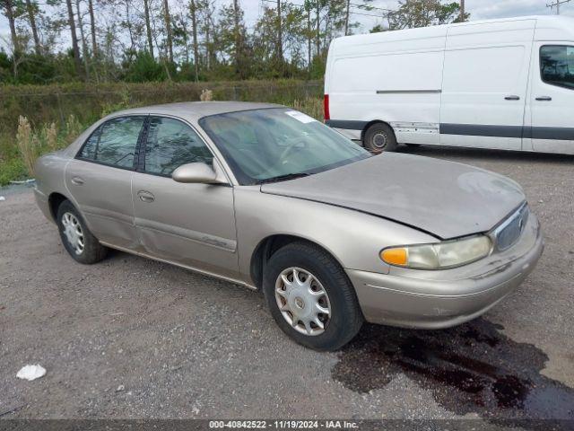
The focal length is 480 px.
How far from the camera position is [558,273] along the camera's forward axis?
3.90 m

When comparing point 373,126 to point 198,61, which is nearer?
point 373,126

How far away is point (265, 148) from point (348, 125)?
22.6 feet

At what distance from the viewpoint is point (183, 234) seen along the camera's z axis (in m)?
3.51

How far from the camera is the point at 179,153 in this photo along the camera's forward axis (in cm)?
362

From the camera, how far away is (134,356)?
310 centimetres

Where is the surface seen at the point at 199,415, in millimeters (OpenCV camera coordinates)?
(-459, 1048, 2541)

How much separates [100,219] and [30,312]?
3.00 feet

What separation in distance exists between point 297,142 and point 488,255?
1.69 metres

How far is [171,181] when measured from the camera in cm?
353

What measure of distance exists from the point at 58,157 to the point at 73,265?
105 cm

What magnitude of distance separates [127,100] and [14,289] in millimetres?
10316

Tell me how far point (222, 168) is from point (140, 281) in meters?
1.58

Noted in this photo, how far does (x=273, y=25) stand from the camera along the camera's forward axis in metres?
34.2

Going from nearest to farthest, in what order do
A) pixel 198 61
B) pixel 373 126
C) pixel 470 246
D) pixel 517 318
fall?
pixel 470 246 → pixel 517 318 → pixel 373 126 → pixel 198 61

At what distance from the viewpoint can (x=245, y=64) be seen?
109ft

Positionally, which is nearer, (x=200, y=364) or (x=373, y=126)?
(x=200, y=364)

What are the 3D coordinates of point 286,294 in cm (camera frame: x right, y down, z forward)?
(0, 49, 302)

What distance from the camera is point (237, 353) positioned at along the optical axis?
3.07 m

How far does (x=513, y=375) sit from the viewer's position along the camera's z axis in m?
2.69

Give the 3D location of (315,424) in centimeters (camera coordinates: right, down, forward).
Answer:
(14, 104, 242)

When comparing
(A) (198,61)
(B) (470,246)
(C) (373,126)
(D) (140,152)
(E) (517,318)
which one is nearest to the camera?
(B) (470,246)

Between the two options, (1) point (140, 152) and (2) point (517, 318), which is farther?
(1) point (140, 152)
